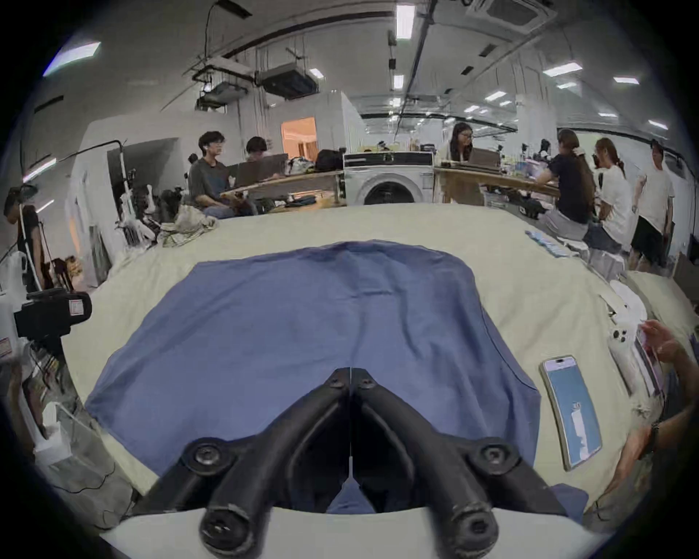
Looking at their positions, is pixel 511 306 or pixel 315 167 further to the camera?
pixel 315 167

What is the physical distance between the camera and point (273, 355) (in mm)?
240

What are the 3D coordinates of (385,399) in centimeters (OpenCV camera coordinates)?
(1.5, 5.0, 7.7)

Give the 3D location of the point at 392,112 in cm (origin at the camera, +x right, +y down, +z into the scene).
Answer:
(150.1, -588.9, 562.6)

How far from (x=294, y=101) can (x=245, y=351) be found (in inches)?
270.75

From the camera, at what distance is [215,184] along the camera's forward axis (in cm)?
151.4

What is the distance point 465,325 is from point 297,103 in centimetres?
687.3

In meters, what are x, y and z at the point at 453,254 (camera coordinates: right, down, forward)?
(0.241, -0.059, 0.441)

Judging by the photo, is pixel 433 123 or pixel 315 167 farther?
pixel 433 123

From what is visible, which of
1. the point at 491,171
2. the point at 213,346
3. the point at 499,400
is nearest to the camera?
the point at 499,400

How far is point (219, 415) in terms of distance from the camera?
16.5 cm

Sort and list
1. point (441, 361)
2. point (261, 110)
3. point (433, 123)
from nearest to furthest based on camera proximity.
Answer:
point (441, 361), point (261, 110), point (433, 123)

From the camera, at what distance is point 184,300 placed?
0.355 m

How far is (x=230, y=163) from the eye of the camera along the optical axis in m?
4.521

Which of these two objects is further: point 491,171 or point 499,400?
point 491,171

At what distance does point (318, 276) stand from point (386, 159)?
43.30 inches

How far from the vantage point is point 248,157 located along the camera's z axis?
5.701 ft

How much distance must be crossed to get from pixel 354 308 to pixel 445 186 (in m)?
1.276

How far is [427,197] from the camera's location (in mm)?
1240

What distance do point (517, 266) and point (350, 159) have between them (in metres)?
1.164

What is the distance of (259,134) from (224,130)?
1.046 meters

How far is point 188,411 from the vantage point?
15.9 centimetres

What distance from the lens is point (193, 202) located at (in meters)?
1.405
